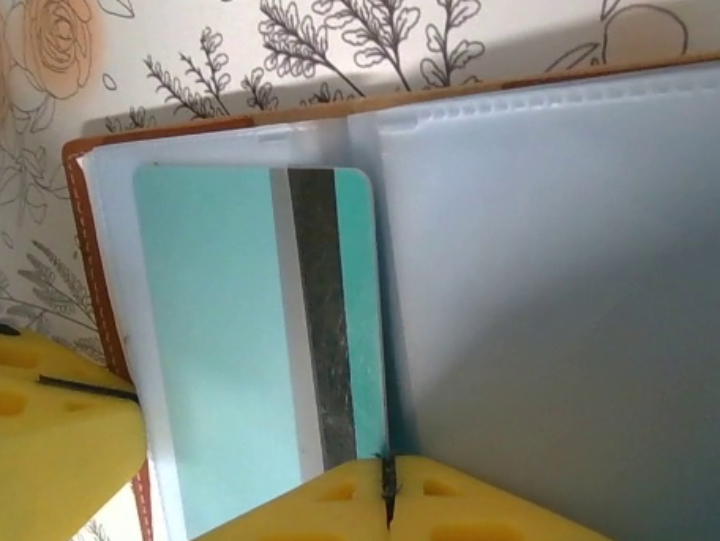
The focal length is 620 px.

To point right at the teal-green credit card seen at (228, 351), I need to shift 28 millimetres to the left and 10 millimetres up.
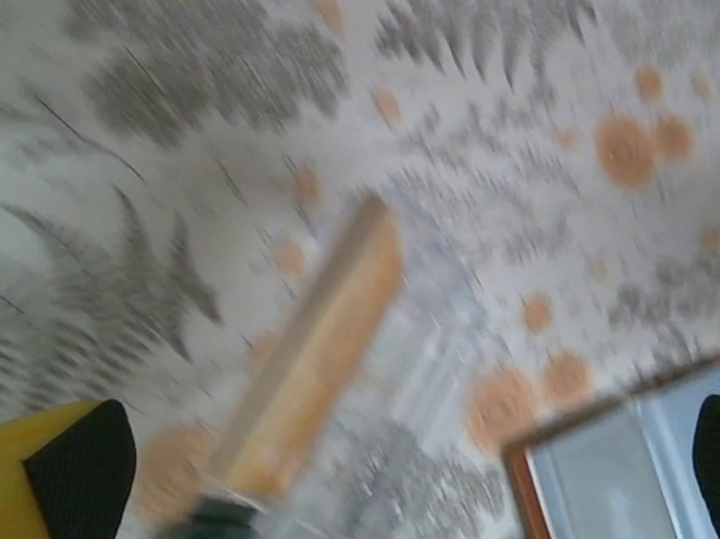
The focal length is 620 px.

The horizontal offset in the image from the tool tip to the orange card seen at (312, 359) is 27 millimetres to the left.
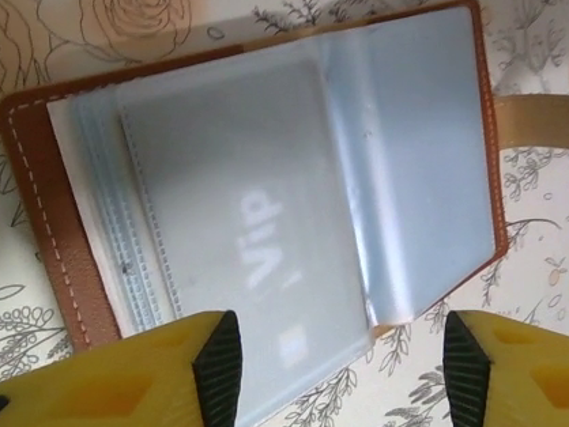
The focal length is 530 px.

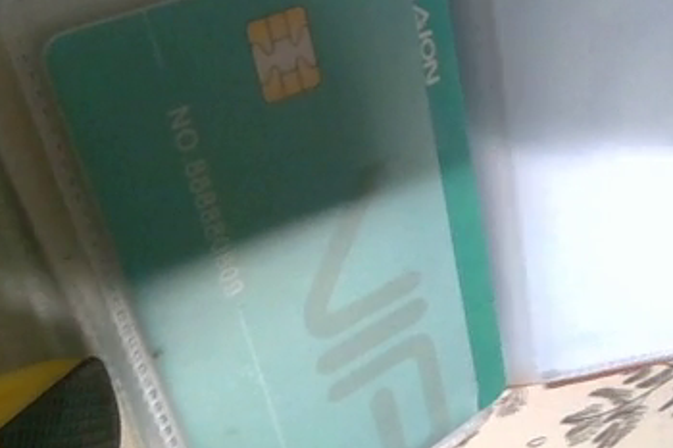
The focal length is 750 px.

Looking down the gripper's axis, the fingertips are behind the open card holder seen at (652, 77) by 47 millimetres.
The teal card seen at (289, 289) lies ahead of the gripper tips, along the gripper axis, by 14 millimetres.
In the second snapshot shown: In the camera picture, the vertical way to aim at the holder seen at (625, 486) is down.
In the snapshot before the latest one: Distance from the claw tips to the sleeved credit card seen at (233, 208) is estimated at 50 millimetres.
